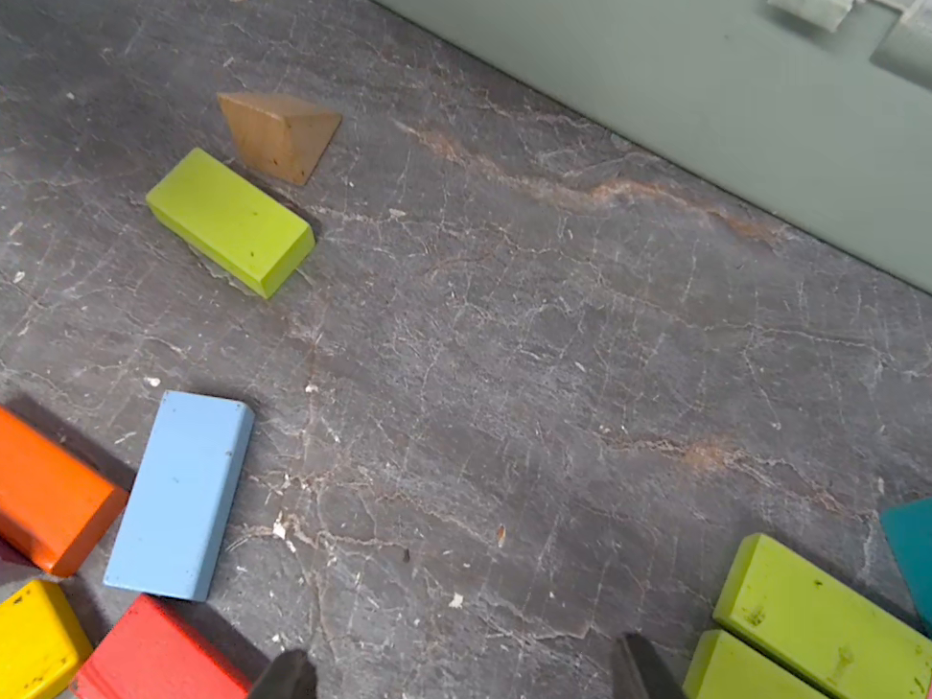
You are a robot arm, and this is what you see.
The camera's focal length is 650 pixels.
Along the viewing direction, how far away is the red block located at (164, 691)? Round it. Answer in a sentence.
Answer: The camera is 19 cm from the red block located at (164, 691).
Report the longest visible dimension of the lime green bar located at (235, 223). Round it. Answer in a sentence.
Answer: It's 6 cm long.
Does a 1 cm opening suffice to grasp the lime green bar located at (235, 223) across its width? Write 1 for yes and 0 for no.
Answer: 0
What's the range from the camera to the lime green bar located at (235, 223)? Round it. Tell me briefly.
Answer: Maybe 25 cm.
